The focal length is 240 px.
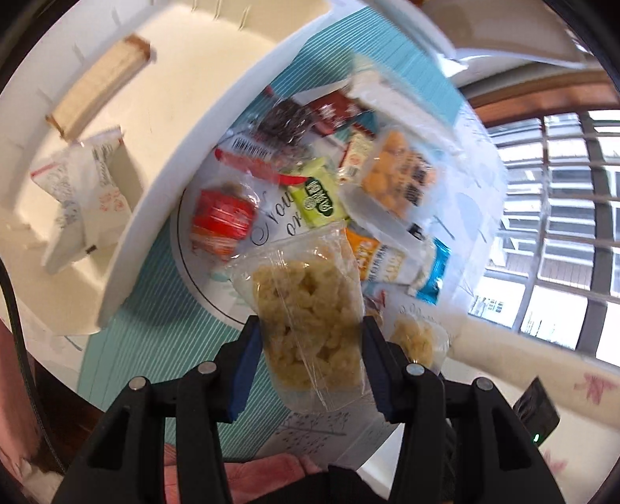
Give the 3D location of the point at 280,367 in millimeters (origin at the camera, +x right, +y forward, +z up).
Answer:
(-15, 112, -58)

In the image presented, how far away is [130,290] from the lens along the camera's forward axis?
0.508 ft

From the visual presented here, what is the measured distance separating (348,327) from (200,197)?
13.5 centimetres

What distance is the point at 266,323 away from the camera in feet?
0.366

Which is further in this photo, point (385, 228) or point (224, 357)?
point (385, 228)

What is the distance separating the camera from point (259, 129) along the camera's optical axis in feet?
0.603

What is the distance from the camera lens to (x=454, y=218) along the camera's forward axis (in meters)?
0.285

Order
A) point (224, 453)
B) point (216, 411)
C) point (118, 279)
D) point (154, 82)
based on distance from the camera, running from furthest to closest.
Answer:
point (224, 453) > point (154, 82) > point (118, 279) > point (216, 411)

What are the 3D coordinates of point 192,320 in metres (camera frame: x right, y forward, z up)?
(-0.098, 0.180, -0.056)

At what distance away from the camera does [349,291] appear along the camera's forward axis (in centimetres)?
11.1

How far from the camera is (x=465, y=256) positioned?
0.300 metres

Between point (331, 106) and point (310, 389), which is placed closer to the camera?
point (310, 389)

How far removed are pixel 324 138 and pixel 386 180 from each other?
0.074 m

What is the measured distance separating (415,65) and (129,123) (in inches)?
14.34

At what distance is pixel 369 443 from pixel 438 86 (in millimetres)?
549

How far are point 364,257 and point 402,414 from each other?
0.152m

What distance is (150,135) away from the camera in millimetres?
155

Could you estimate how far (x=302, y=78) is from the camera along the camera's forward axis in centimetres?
19.8

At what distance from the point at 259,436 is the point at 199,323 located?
0.492 feet

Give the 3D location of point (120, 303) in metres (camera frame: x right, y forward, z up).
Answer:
(-0.143, 0.140, -0.037)

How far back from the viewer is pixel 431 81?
0.868 feet

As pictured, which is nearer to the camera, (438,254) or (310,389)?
(310,389)

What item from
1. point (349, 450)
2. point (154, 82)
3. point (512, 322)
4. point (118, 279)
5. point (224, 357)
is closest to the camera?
point (224, 357)
